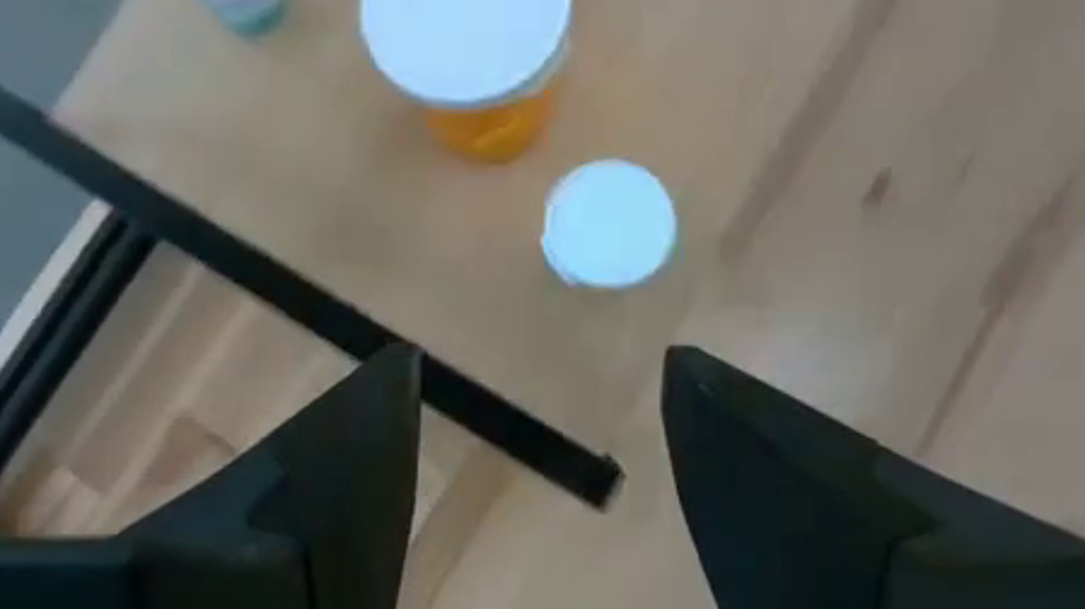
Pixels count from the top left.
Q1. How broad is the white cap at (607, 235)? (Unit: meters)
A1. approximately 0.026 meters

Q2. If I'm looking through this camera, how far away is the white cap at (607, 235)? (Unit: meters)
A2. approximately 0.157 meters

